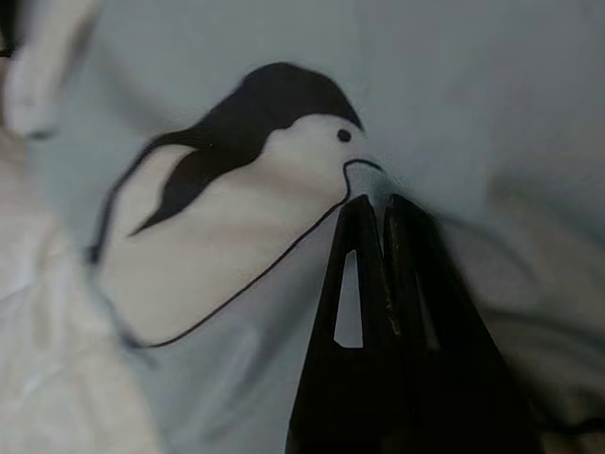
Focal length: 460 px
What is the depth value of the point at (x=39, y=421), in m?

0.471 metres

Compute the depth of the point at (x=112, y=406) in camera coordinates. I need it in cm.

43.3 centimetres

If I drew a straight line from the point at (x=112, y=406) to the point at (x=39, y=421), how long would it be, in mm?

95 millimetres

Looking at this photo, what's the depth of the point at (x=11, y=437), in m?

0.479 metres

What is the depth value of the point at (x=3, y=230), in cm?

54.5 centimetres

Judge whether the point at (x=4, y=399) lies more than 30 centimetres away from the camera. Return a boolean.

true

